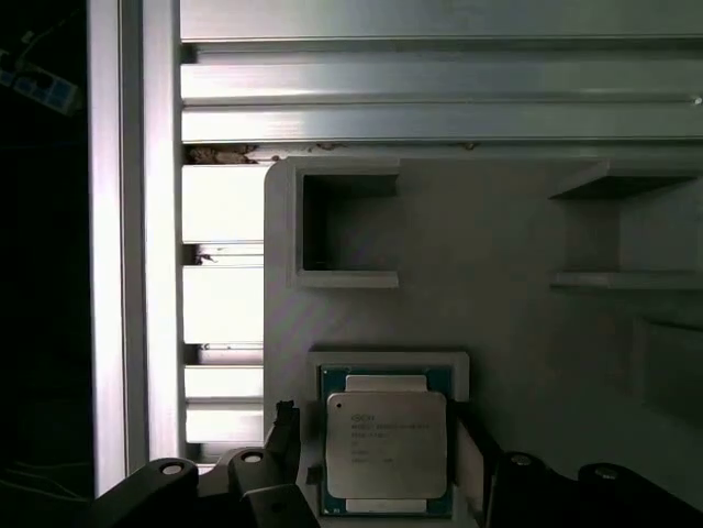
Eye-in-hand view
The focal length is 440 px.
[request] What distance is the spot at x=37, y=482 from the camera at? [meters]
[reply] 1.022 m
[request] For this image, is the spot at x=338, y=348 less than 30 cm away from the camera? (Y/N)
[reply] Y
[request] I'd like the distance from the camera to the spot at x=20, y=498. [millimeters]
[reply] 1025 mm
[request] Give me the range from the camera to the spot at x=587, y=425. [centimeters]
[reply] 16.5 cm
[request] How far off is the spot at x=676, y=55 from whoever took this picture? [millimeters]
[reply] 170 mm
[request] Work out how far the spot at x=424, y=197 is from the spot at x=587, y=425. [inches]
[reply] 4.2 in
